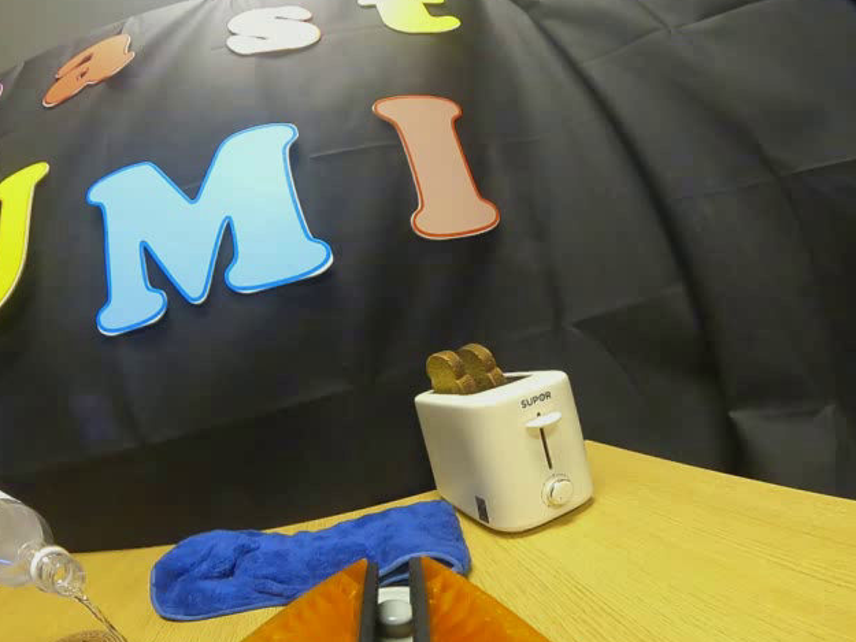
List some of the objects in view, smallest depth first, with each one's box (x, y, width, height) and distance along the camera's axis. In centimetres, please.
white toaster: [415, 371, 178, 161], 40.7 cm
blue towel: [151, 500, 319, 120], 41.4 cm
blue letter M: [88, 123, 245, 212], 63.9 cm

